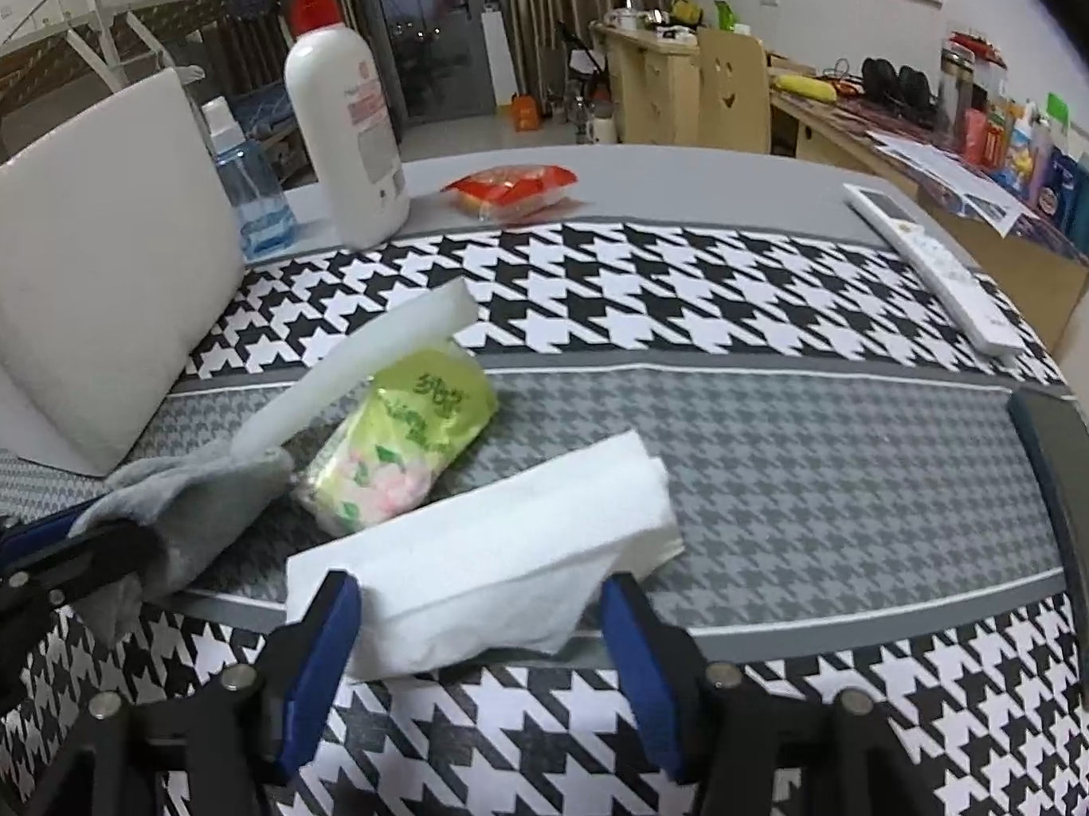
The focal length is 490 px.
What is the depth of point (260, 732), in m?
0.07
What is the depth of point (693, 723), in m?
0.07
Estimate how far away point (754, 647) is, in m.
0.11
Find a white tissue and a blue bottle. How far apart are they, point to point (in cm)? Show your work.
White tissue: at (502, 564), depth ≈ 11.2 cm
Blue bottle: at (268, 223), depth ≈ 30.1 cm
Offset in the image plane ≈ 24.9 cm
Depth offset = 30.1 − 11.2 = 18.9 cm
Distance = √(offset in the image plane² + depth offset²) = √(24.9² + 18.9²) = 31.3 cm
